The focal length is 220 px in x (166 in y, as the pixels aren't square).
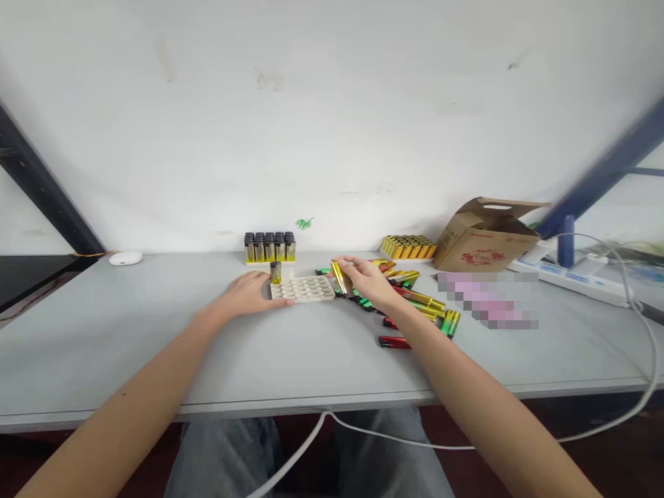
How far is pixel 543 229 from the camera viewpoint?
0.677m

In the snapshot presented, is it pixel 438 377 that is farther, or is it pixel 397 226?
pixel 397 226

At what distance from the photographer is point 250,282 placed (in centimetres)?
36.3

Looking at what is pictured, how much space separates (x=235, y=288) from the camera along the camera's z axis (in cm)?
34.8

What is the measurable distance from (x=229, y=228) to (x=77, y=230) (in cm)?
33.6

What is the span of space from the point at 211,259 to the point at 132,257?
0.170m

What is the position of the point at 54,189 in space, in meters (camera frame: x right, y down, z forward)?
(-0.560, -0.159, 0.362)

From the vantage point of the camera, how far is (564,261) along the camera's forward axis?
0.667 metres

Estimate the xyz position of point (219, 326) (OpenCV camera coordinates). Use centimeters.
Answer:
(-16.0, 14.4, 28.8)

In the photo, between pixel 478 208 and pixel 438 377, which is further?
pixel 478 208

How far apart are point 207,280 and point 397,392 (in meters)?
0.443

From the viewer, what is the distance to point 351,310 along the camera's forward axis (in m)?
0.401

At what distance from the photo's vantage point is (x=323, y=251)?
0.615 metres

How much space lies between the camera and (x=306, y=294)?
416 millimetres

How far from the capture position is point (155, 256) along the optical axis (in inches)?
19.05

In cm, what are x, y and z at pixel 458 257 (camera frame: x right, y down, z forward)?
(27.6, 2.5, 54.8)

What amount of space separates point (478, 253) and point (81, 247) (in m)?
0.898

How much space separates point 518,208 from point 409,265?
258mm

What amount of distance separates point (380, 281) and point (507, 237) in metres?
0.324

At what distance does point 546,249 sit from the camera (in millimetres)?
598
